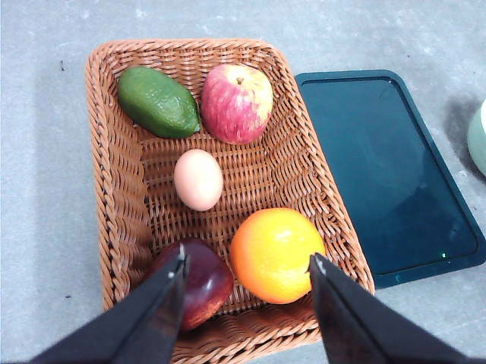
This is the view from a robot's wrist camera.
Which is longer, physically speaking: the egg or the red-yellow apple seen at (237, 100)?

red-yellow apple

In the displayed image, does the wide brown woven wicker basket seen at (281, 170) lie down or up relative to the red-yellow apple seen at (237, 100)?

down

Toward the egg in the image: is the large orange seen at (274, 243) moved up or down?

up

